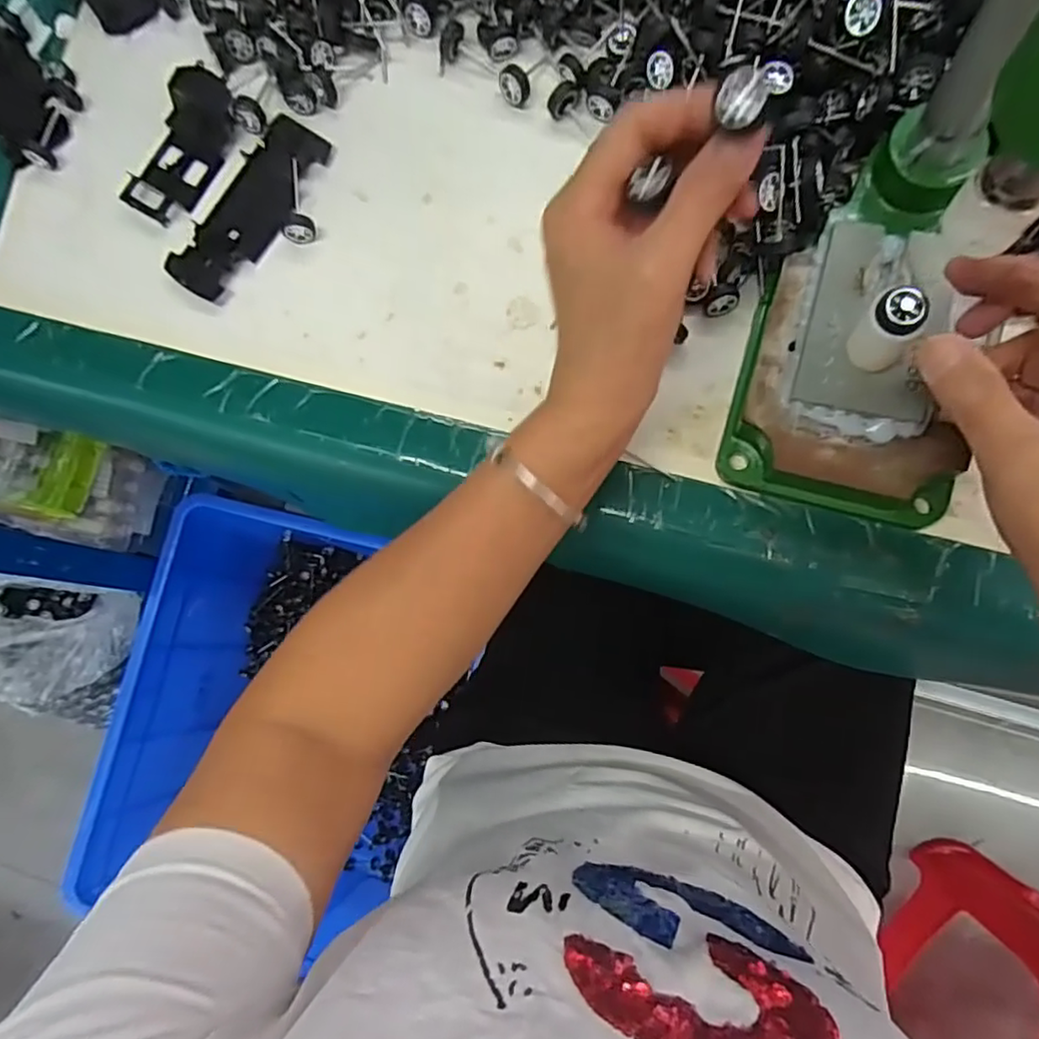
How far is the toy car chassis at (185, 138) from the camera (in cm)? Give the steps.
Opposite edges: (217, 75), (154, 220)
Real span ≈ 10.1 cm
Span in the image = sqrt((217 - 154)^2 + (220 - 75)^2) = 158 px
Focal length ≈ 630 px
Distance from the camera = focal length * real span / span in the image = 630 * 10.1 / 158 = 40.3 cm
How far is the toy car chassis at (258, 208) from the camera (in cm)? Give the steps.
Opposite edges: (314, 132), (191, 293)
Real span ≈ 12.8 cm
Span in the image = sqrt((314 - 191)^2 + (293 - 132)^2) = 203 px
Distance from the camera = focal length * real span / span in the image = 630 * 12.8 / 203 = 39.7 cm
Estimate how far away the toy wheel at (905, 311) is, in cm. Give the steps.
Opposite edges: (874, 311), (929, 311)
Real span ≈ 2.4 cm
Span in the image = 929 - 874 = 55 px
Distance from the camera = focal length * real span / span in the image = 630 * 2.4 / 55 = 27.5 cm
